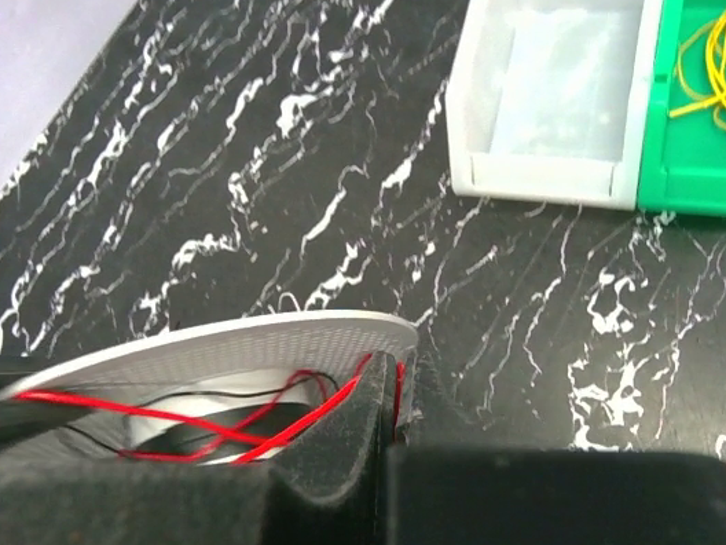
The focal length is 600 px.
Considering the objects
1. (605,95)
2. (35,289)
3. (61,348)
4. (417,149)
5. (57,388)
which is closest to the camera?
(57,388)

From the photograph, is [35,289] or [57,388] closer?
[57,388]

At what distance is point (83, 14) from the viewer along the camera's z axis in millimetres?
658

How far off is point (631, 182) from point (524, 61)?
15.2 cm

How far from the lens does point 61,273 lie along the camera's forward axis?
57.1cm

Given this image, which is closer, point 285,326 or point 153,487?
point 153,487

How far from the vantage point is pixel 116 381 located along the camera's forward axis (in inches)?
8.62

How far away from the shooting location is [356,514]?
2.44 inches

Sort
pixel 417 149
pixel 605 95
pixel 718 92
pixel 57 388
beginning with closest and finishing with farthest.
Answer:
1. pixel 57 388
2. pixel 718 92
3. pixel 605 95
4. pixel 417 149

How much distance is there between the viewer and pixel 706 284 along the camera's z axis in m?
0.35

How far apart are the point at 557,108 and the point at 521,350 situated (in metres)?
0.18

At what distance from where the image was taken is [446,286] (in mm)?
417

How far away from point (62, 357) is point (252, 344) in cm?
37.5

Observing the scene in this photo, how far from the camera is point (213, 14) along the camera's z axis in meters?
0.60

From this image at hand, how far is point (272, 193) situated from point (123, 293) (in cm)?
15.7

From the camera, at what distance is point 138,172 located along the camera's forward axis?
57.4 centimetres

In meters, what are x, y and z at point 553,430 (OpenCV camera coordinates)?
(0.119, 0.098, 0.358)

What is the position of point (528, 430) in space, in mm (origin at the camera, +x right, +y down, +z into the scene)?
(105, 99, 364)

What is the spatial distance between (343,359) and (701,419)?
21.9cm

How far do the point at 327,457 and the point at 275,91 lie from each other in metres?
0.50

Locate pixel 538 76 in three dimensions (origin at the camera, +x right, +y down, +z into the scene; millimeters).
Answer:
(132, -147, 439)

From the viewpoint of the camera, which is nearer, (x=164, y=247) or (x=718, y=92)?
(x=718, y=92)

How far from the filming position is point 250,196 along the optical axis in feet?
1.68
